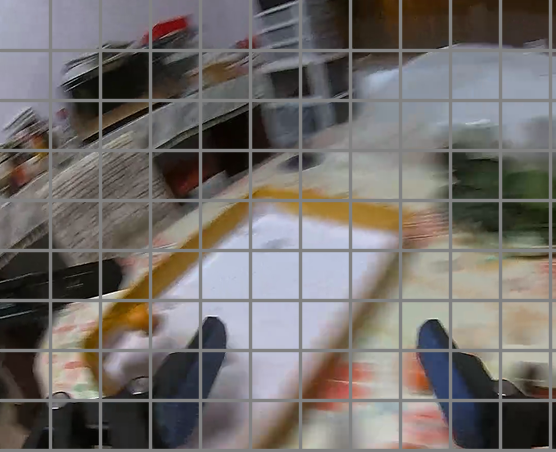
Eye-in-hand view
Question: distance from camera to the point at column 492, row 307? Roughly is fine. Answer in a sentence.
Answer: The point at column 492, row 307 lies at roughly 22 centimetres from the camera.

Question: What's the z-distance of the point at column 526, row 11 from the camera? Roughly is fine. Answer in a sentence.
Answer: The point at column 526, row 11 appears at a camera distance of 79 centimetres.

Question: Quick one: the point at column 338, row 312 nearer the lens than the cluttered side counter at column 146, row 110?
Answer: yes

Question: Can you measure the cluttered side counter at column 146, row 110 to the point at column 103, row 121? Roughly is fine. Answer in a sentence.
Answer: The direct distance between the cluttered side counter at column 146, row 110 and the point at column 103, row 121 works out to 21 centimetres.

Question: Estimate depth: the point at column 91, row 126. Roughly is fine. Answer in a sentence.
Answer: From the lens, the point at column 91, row 126 is about 111 centimetres away.

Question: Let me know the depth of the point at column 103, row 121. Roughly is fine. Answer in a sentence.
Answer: The point at column 103, row 121 is at a depth of 114 centimetres.

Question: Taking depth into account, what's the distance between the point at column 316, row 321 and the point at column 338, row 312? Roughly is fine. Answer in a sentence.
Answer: Going straight from the point at column 316, row 321 to the point at column 338, row 312 covers 2 centimetres.

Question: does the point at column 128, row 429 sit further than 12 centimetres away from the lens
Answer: no

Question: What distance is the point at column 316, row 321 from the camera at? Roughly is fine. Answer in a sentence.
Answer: The point at column 316, row 321 lies at roughly 27 centimetres from the camera.

